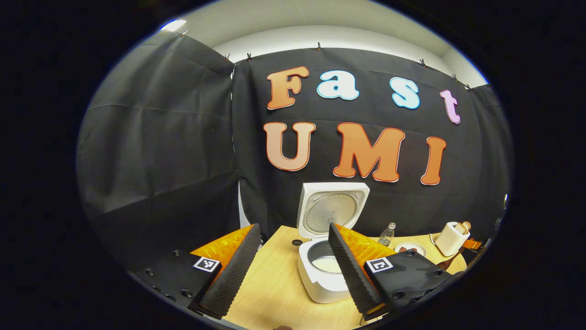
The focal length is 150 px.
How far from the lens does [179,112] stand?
1.599ft

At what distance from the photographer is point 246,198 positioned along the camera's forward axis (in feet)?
3.277

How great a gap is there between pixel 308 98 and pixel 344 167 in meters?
0.456

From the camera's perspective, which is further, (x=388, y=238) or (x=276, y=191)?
(x=276, y=191)

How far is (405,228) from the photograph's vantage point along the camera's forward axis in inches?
23.77

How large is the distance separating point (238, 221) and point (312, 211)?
2.634 ft

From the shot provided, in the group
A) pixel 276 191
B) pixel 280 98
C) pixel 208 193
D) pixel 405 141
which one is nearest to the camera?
pixel 405 141

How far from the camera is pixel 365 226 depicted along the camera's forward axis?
0.696 meters

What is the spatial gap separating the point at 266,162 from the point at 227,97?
59.6 centimetres

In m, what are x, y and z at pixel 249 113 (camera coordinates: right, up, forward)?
(-0.297, 0.407, 0.894)

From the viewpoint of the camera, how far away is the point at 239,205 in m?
1.000

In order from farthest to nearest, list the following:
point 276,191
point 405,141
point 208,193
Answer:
point 276,191
point 208,193
point 405,141

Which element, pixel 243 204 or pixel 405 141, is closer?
pixel 405 141

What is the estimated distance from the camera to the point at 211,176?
0.712 metres

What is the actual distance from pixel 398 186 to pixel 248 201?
97.3cm

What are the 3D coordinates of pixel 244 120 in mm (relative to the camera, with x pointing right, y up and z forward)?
(-327, 353, 898)

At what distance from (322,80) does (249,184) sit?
2.949 ft

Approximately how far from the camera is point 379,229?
0.666 metres

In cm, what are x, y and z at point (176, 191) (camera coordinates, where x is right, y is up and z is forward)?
(-51.0, -12.0, 47.7)

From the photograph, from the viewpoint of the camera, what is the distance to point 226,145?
856 mm

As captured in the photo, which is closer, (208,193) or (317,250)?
(317,250)

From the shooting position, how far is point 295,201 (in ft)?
2.867

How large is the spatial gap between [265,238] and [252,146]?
0.866 metres
